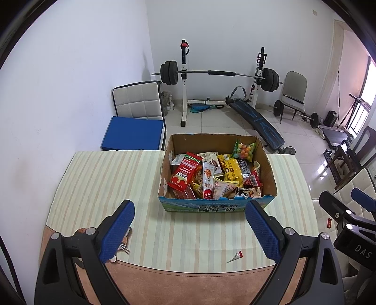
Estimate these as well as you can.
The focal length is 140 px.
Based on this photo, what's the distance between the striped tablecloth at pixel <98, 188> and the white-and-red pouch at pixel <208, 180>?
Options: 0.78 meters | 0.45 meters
0.45 meters
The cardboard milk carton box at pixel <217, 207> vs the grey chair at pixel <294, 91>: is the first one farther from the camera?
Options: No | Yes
No
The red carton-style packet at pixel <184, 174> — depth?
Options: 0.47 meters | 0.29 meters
0.47 meters
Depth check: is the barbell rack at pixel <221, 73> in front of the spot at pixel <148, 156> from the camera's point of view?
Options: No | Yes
No
